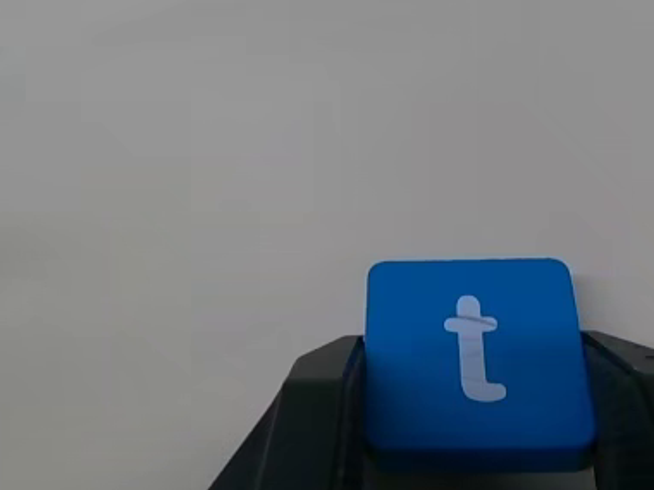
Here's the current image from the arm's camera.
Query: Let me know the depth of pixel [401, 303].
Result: The depth is 100 mm.
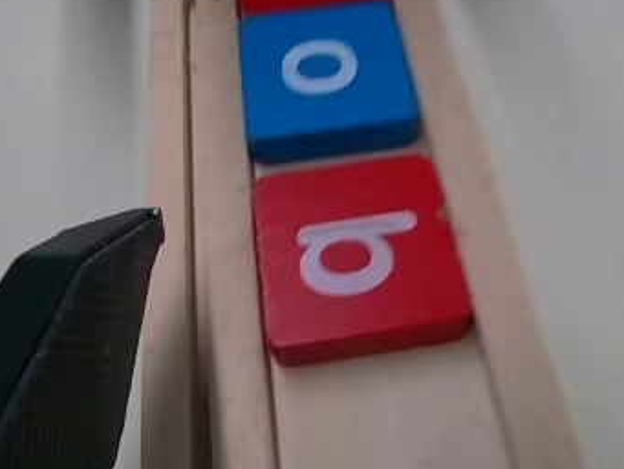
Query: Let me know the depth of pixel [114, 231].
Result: The depth is 89 mm.
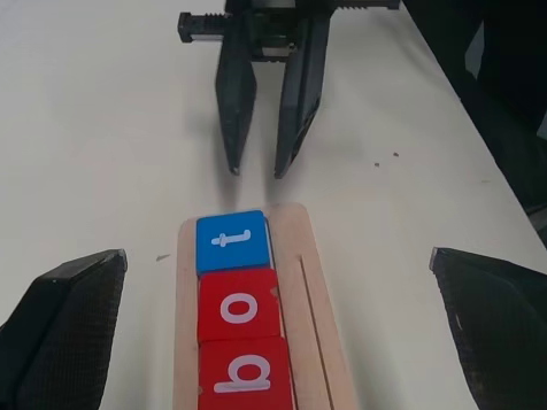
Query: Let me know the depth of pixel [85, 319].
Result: The depth is 76 mm.
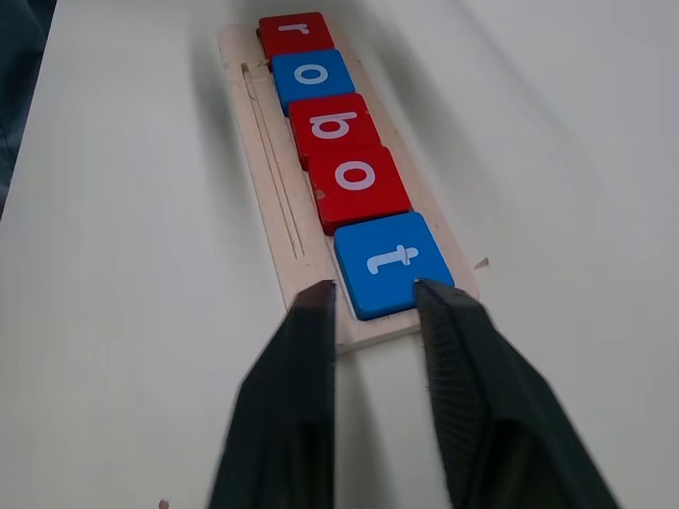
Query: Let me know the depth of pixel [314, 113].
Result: The depth is 168 mm.
